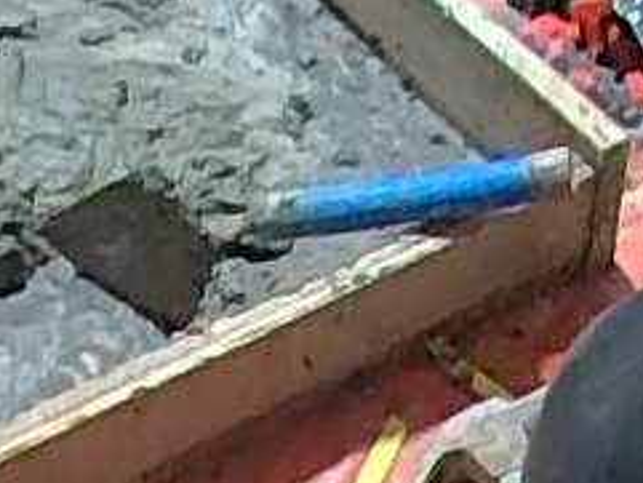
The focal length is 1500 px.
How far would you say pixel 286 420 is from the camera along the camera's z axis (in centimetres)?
83.4

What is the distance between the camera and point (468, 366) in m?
0.885

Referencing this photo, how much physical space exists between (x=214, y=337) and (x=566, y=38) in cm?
39.2

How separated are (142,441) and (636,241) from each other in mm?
360

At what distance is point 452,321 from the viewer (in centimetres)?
86.8

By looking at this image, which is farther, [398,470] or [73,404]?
[398,470]

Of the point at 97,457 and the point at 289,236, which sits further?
the point at 289,236

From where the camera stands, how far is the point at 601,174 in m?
0.859

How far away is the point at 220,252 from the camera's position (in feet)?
2.849

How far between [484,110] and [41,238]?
0.944 ft

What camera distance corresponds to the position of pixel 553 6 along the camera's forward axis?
1032mm

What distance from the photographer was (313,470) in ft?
2.835

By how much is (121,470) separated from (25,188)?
0.693 feet

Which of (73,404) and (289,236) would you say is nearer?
(73,404)

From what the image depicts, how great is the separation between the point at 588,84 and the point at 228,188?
26.2 centimetres

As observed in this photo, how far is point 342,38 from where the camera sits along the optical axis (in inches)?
41.22

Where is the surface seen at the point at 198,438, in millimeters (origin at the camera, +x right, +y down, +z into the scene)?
(-66, 106, 805)

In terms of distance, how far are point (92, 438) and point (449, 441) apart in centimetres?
19.5

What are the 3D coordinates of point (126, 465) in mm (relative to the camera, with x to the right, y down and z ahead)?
(-102, 117, 782)

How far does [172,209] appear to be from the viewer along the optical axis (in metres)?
0.861

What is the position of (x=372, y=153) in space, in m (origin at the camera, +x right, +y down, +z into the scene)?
(0.034, -0.059, 1.000)
